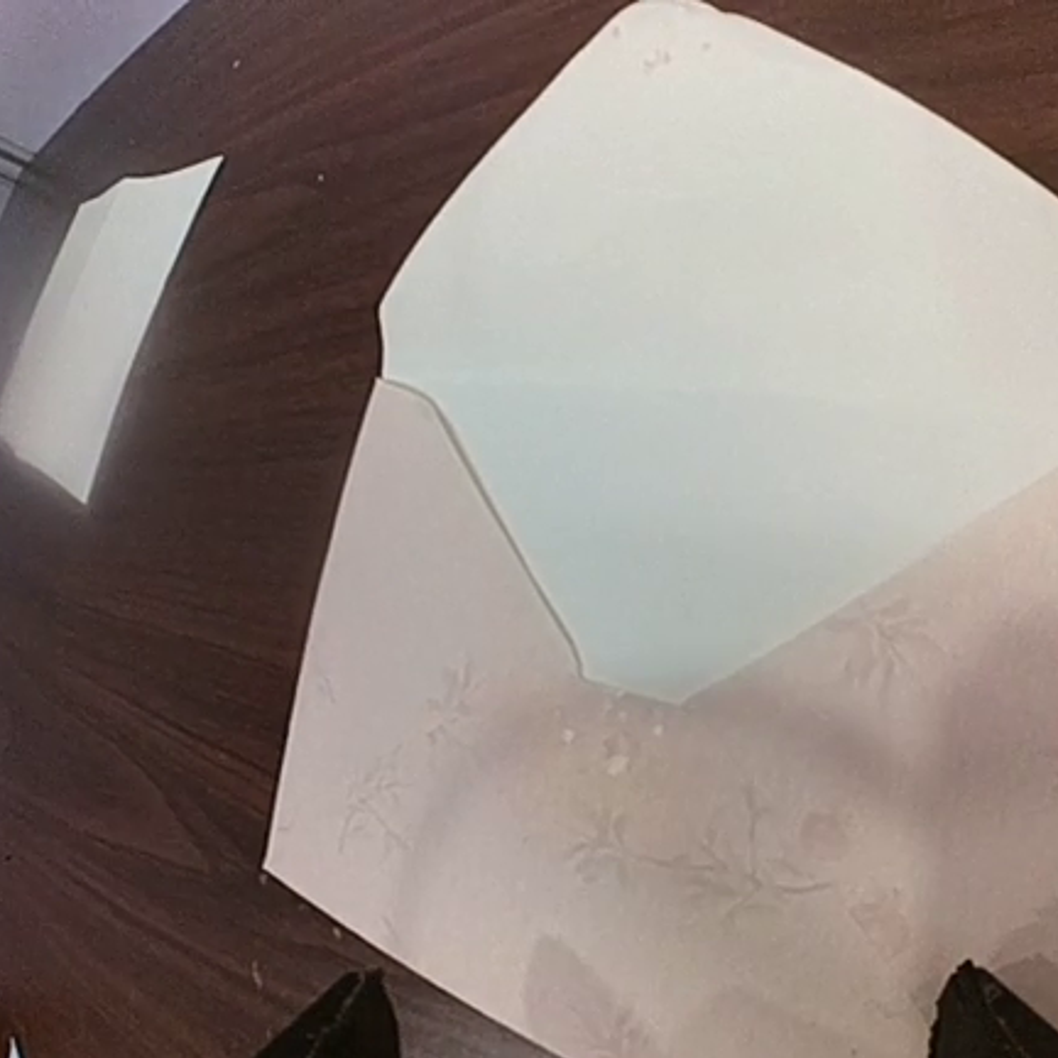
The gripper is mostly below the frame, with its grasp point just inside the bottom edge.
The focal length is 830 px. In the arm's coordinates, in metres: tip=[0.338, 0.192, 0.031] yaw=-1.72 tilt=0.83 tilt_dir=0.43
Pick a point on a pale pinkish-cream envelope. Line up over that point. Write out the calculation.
Pale pinkish-cream envelope: at (760, 809)
Going straight down, the gripper lands at: (737, 992)
Gap right in the image ≈ 0.004 m
Gap up in the image ≈ 0.027 m
Image right, in the arm's axes = (cos(yaw), sin(yaw)) = (cos(-1.72), sin(-1.72)) = (-0.149, -0.989)
Image up, in the arm's axes = (-sin(yaw), cos(yaw)) = (0.989, -0.149)
Move = gap right · image right + gap up · image up = 0.004 · (-0.149, -0.989) + 0.027 · (0.989, -0.149) = (0.026, -0.008) m
Target = tip + move = (0.338, 0.192) + (0.026, -0.008) = (0.364, 0.184) m
Distance to move = √(0.026² + (-0.008)²) = 0.027 m
Lined up before moving (within 0.02 m)? 0.027 ≥ 0.02, so no
